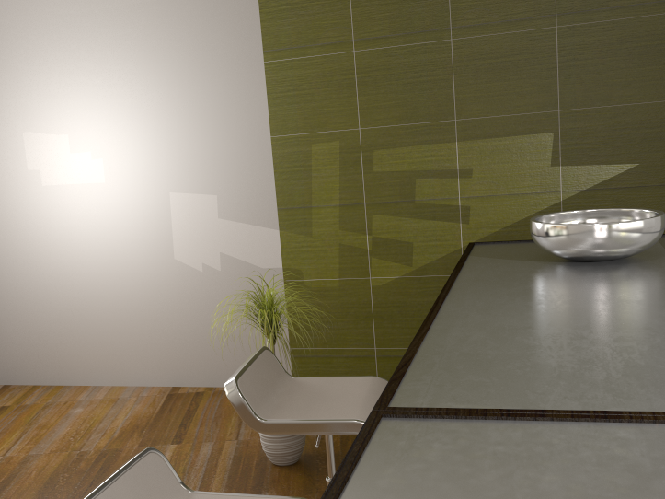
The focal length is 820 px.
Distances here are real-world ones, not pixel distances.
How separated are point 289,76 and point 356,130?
486mm

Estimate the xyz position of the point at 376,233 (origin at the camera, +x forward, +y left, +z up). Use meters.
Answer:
(4.62, -0.25, 0.09)

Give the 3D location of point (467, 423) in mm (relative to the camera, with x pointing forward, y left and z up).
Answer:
(1009, -166, -214)

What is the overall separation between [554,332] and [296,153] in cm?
338

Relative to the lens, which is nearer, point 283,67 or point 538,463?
point 538,463

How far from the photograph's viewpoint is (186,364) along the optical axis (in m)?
5.05

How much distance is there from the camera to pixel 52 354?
17.3 ft

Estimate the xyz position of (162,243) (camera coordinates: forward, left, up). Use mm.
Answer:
(4957, 1044, 37)

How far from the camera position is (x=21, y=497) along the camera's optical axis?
3.57 metres

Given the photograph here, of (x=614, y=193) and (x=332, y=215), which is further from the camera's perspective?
(x=332, y=215)

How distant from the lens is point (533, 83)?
4297 mm

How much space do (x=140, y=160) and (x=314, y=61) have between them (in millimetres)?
1224

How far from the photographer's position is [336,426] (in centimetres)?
216

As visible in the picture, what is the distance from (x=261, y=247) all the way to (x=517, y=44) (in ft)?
5.85

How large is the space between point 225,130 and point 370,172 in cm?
89

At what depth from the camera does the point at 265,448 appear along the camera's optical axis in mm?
3714

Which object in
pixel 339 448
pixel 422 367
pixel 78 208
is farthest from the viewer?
pixel 78 208

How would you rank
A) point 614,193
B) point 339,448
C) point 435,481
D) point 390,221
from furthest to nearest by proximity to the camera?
point 390,221 → point 614,193 → point 339,448 → point 435,481

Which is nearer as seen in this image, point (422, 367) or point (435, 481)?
point (435, 481)

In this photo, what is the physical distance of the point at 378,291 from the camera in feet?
15.3

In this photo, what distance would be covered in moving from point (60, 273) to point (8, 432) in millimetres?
1128

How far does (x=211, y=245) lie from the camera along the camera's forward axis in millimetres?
4879

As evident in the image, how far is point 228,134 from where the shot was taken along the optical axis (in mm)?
4744
